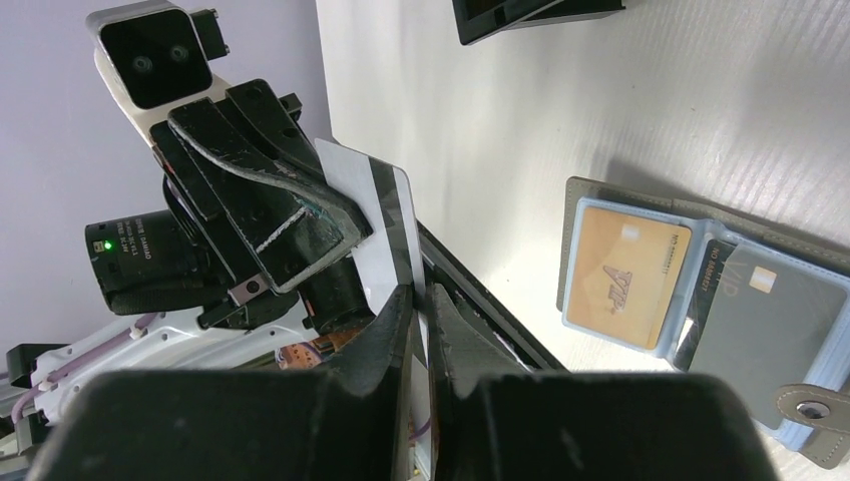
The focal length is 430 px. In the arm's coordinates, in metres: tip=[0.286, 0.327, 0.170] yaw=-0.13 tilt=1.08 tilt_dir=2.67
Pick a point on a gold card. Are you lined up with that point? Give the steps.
Gold card: pixel (632, 248)
Spot straight below the gripper: (695, 187)
Offset right in the picture ≈ -0.010 m
Offset up in the picture ≈ -0.036 m
Picture right, in the arm's axes = (cos(yaw), sin(yaw)) = (cos(-0.13), sin(-0.13)) = (0.992, -0.130)
Picture up, in the arm's axes = (-sin(yaw), cos(yaw)) = (0.130, 0.992)
Move = offset right * picture right + offset up * picture up = -0.010 * (0.992, -0.130) + (-0.036) * (0.130, 0.992) = (-0.015, -0.034) m
New position = tip + move = (0.286, 0.327) + (-0.015, -0.034) = (0.271, 0.293) m
Length of the move = sqrt((-0.015)^2 + (-0.034)^2) = 0.037 m
Lined up (within 0.02 m)? 0.037 >= 0.02, so no
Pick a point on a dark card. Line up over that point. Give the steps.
Dark card: pixel (769, 308)
Spot straight below the gripper: (695, 187)
Offset right in the picture ≈ 0.053 m
Offset up in the picture ≈ -0.034 m
Picture right, in the arm's axes = (cos(yaw), sin(yaw)) = (cos(-0.13), sin(-0.13)) = (0.992, -0.130)
Picture up, in the arm's axes = (-sin(yaw), cos(yaw)) = (0.130, 0.992)
Move = offset right * picture right + offset up * picture up = 0.053 * (0.992, -0.130) + (-0.034) * (0.130, 0.992) = (0.048, -0.041) m
New position = tip + move = (0.286, 0.327) + (0.048, -0.041) = (0.334, 0.286) m
Length of the move = sqrt(0.048^2 + (-0.041)^2) = 0.063 m
Lined up to begin with (within 0.02 m)? 0.063 >= 0.02, so no
